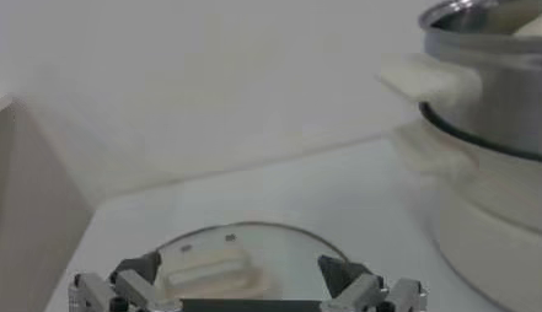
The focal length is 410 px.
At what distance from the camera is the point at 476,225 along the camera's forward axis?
333mm

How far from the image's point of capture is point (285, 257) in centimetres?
44.2

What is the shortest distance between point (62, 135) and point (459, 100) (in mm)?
563

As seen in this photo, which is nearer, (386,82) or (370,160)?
(386,82)

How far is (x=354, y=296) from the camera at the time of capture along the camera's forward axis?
163 millimetres

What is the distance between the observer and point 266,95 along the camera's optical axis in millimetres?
616

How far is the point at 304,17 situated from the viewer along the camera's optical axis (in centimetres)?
57.6

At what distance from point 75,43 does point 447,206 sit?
520mm

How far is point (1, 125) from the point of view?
0.595 meters

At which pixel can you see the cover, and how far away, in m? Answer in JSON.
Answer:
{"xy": [224, 261], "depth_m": 0.370}

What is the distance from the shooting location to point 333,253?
43.6 cm

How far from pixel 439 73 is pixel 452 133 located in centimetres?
4.9

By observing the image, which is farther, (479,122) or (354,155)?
(354,155)

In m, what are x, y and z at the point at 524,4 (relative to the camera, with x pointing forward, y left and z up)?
(0.399, -0.231, 0.139)

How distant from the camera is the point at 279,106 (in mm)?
625

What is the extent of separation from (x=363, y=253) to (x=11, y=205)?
23.06 inches

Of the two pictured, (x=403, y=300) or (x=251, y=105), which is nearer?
(x=403, y=300)

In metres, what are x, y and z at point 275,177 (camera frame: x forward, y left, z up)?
(0.606, -0.006, -0.032)

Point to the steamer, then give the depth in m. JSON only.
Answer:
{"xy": [531, 82], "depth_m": 0.249}
